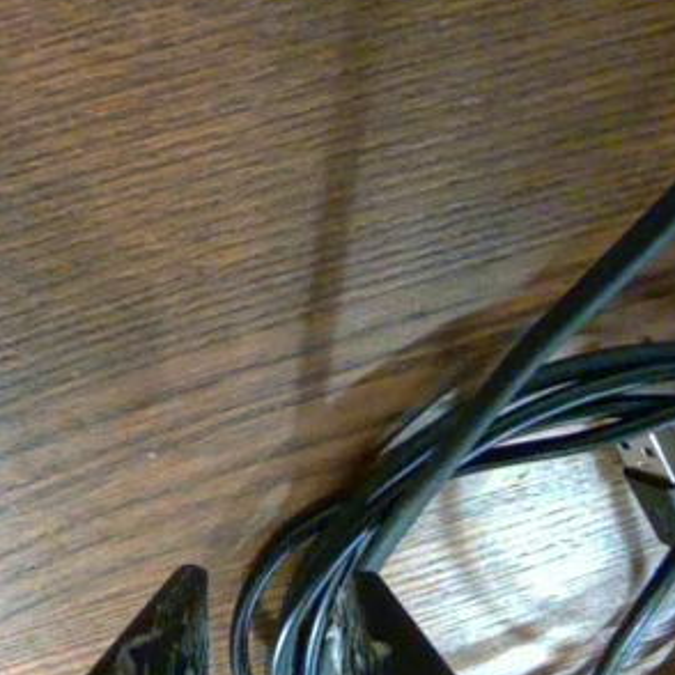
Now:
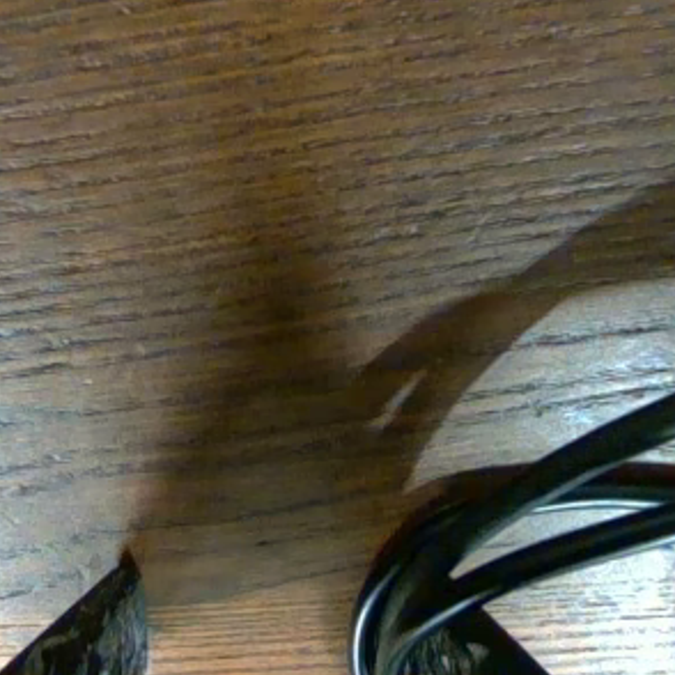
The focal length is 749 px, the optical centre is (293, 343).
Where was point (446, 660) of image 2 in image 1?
on the gripper
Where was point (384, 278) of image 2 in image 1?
[5, 387]
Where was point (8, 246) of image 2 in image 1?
out of view
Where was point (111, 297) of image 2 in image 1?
out of view
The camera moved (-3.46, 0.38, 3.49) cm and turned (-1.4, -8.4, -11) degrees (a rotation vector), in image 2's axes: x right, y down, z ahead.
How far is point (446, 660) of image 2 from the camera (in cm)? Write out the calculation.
In image 1: it moves with the camera, so can't triangulate
Estimated depth ≈ 7.8 cm
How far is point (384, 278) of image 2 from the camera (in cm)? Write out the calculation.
In image 1: (5, 387)
Lens distortion: small
Without the rotation = (5, 387) rotated by (1.4, 8.4, 11) degrees = (123, 324)
Disparity in x = 123 - 384 = -261 px
Pixels from centre = 123 - 293 = -170 px
Depth = (focal length * move right - pixels from centre * move ahead) / disparity = (749 * (-3.46) - (-170) * 3.49) / (-261) = (-2591.54 - (-593.3)) / (-261) = -1998.24 / (-261) = 7.7 cm
